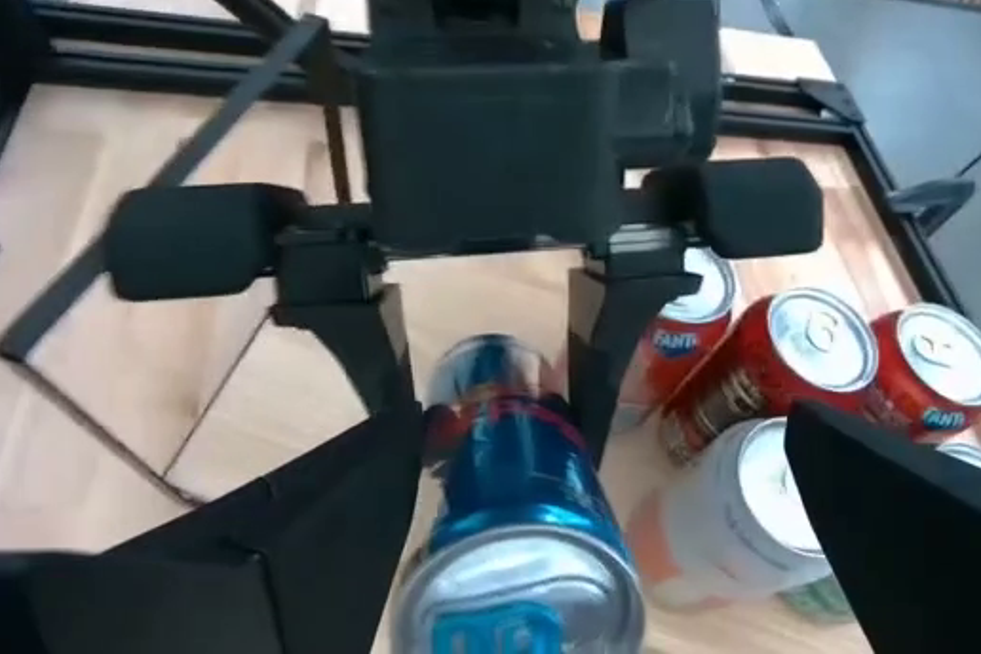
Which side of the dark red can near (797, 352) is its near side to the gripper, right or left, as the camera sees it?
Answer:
left
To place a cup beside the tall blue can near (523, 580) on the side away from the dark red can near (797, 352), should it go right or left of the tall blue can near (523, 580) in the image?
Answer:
left
